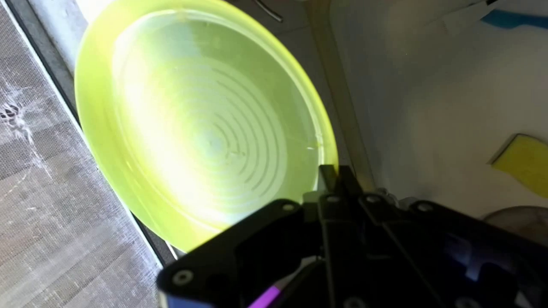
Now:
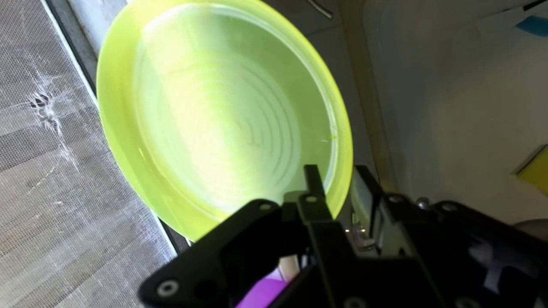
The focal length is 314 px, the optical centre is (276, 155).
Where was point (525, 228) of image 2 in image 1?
[503, 216]
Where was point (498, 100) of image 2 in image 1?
[470, 92]
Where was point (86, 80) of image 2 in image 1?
[57, 89]
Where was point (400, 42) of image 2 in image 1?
[371, 40]
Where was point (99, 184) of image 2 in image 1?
[73, 189]
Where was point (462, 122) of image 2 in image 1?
[436, 115]
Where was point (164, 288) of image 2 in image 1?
on the gripper
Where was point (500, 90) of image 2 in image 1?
[471, 82]
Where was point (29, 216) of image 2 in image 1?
[2, 222]
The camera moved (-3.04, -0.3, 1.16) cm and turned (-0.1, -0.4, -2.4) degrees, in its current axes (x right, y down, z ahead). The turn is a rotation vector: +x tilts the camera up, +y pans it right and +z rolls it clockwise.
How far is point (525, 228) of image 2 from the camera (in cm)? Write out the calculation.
Same point in image 1: (503, 216)
Lens distortion: small
Without the rotation = (503, 216) rotated by (0.1, 0.4, 2.4) degrees = (504, 225)
Parallax in x = 504 − 525 = -21 px
Pixels from centre = 504 − 276 = 228 px
Depth = (focal length × move right − pixels from centre × move ahead) / parallax = (314 × (-3.04) − 228 × 1.16) / (-21) = (-954.56 − 264.48) / (-21) = -1219.04 / (-21) = 58.0 cm
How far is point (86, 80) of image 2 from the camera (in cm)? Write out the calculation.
Same point in image 1: (57, 89)
Lens distortion: small
Without the rotation = (57, 89) rotated by (0.1, 0.4, 2.4) degrees = (63, 80)
Parallax in x = 63 − 86 = -23 px
Pixels from centre = 63 − 276 = -213 px
Depth = (focal length × move right − pixels from centre × move ahead) / parallax = (314 × (-3.04) − (-213) × 1.16) / (-23) = (-954.56 − (-247.08)) / (-23) = -707.48 / (-23) = 30.8 cm
